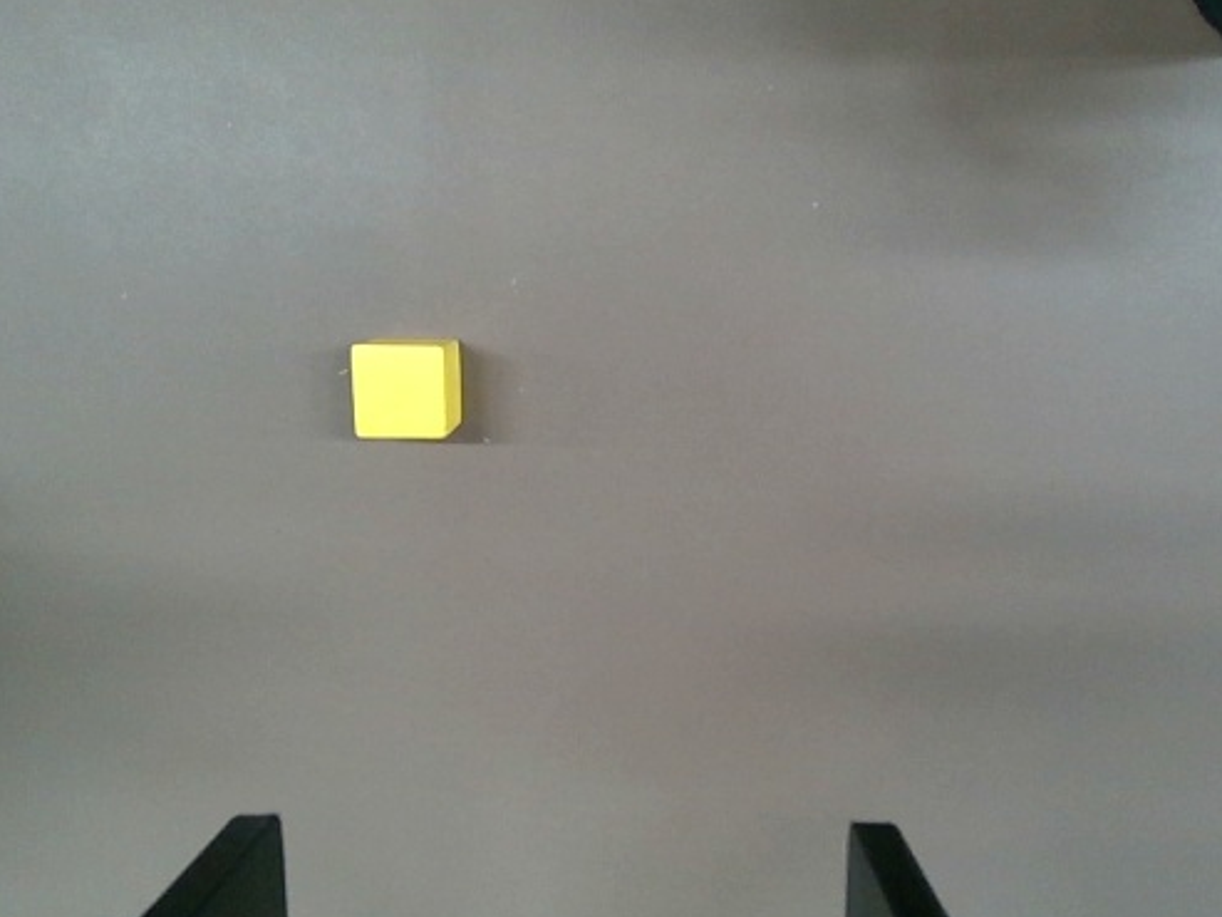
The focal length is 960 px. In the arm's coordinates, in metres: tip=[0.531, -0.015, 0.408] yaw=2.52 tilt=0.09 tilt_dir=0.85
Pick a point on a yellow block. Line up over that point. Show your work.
Yellow block: at (402, 380)
Spot straight below the gripper: (618, 454)
Error right in the picture ≈ -0.112 m
Error up in the picture ≈ 0.050 m
Picture right, in the arm's axes = (cos(yaw), sin(yaw)) = (cos(2.52), sin(2.52)) = (-0.813, 0.582)
Picture up, in the arm's axes = (-sin(yaw), cos(yaw)) = (-0.582, -0.813)
Move = error right * picture right + error up * picture up = -0.112 * (-0.813, 0.582) + 0.050 * (-0.582, -0.813) = (0.062, -0.106) m
New position = tip + move = (0.531, -0.015) + (0.062, -0.106) = (0.593, -0.121) m
Length of the move = sqrt(0.062^2 + (-0.106)^2) = 0.123 m
Lined up before the move (within 0.02 m)? 0.123 >= 0.02, so no
